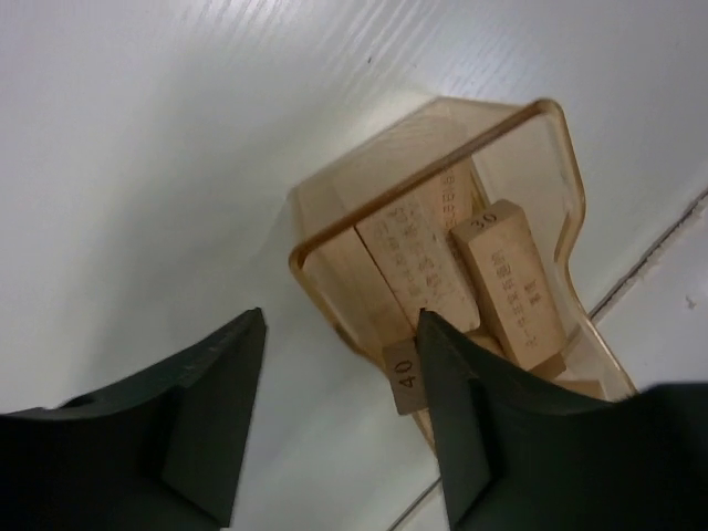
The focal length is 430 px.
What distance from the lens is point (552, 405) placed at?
6.6 centimetres

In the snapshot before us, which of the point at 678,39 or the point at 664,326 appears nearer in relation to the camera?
the point at 678,39

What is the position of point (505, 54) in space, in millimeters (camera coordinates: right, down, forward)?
(55, -80, 162)

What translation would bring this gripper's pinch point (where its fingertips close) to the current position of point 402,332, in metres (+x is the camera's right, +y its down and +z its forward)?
(0.023, 0.007, 0.015)

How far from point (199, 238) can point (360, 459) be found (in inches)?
5.91

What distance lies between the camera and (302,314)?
191mm

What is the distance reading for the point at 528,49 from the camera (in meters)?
0.16

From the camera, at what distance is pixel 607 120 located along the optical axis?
0.18 metres

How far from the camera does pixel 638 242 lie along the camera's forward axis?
0.704 feet

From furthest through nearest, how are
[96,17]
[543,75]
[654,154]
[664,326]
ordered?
[664,326] → [654,154] → [543,75] → [96,17]

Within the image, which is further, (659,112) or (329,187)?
(659,112)

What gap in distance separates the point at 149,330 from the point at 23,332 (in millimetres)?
46

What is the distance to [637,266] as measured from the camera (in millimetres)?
220

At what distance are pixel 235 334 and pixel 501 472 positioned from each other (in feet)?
0.25

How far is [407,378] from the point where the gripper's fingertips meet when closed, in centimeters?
3.3

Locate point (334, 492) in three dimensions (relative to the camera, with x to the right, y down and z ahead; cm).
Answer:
(-1.3, 12.9, 24.4)

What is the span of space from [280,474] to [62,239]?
15.6 centimetres

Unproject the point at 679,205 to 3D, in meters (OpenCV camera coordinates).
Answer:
(0.157, -0.030, 0.210)

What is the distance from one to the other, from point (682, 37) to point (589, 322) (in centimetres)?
13.1

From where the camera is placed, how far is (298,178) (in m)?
0.17

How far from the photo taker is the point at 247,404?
4.96 inches

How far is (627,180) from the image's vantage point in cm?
19.7

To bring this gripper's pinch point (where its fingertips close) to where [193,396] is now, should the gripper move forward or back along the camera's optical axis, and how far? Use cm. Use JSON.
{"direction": "back", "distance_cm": 6.4}

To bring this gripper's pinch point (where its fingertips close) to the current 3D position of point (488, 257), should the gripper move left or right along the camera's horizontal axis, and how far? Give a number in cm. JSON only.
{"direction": "right", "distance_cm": 5.5}

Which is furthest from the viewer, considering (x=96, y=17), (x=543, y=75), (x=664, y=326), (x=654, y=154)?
(x=664, y=326)

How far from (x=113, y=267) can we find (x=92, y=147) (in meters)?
0.04
